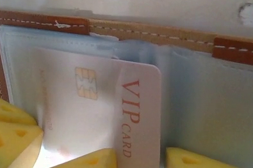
For the fingers to line up with the card seen at (95, 113), the hand should shift 1.7 cm left.
For the arm to point straight at the card seen at (95, 113), its up/down shift in the gripper's own frame is 1.6 cm up.
From where the picture was taken, the card seen at (95, 113) is about 9.2 cm away.
